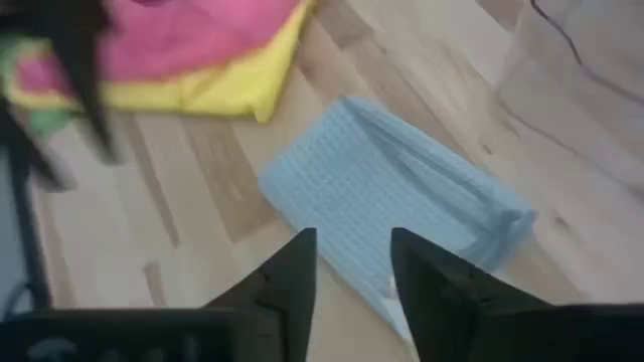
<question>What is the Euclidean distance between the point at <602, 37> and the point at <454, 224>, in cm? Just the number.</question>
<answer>20.5</answer>
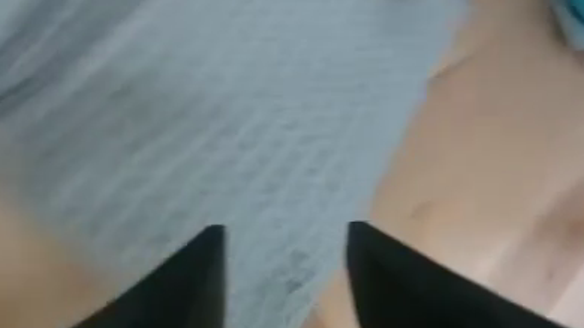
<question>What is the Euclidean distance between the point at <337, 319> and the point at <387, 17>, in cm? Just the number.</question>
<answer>12.2</answer>
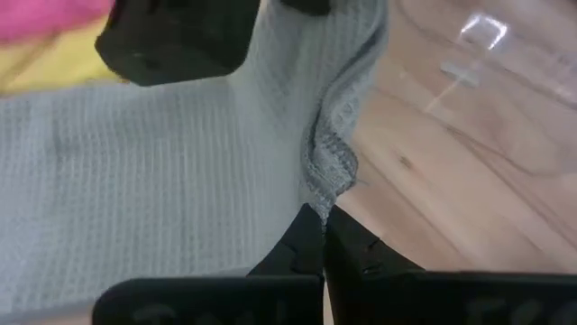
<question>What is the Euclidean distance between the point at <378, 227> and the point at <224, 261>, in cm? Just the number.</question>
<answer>12.1</answer>
